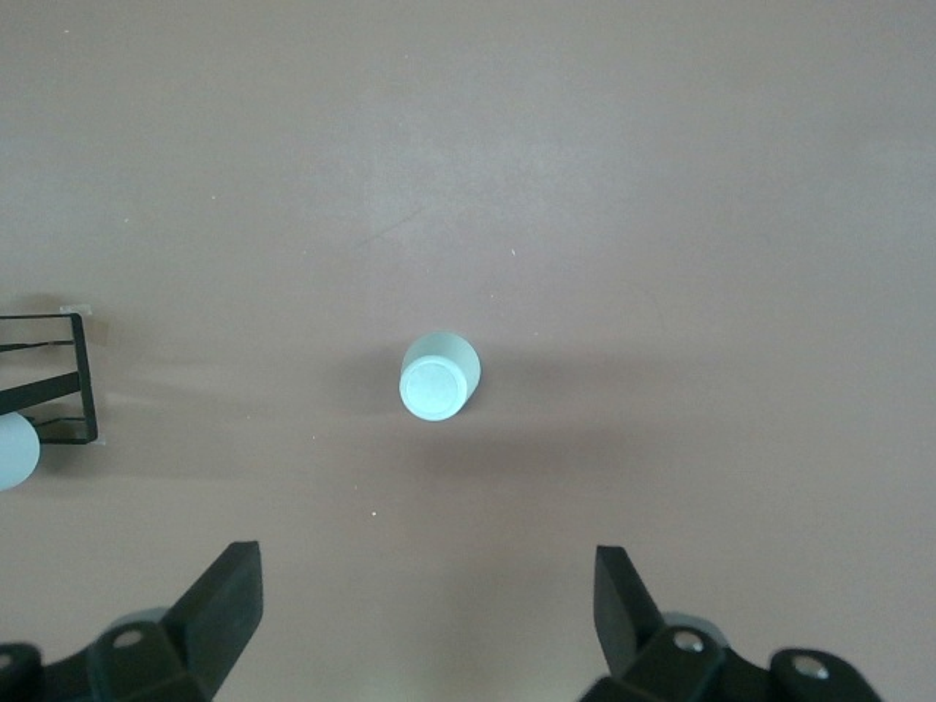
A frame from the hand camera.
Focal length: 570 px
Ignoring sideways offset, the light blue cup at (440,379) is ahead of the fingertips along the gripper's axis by 30.8 centimetres.
